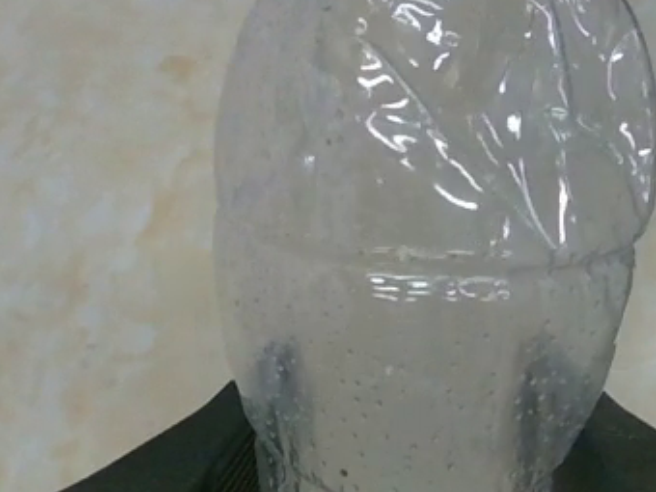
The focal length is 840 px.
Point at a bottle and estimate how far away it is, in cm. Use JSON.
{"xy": [440, 114], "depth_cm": 8.7}
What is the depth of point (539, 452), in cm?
9.5
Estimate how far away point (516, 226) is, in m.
0.09
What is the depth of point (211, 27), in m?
0.40
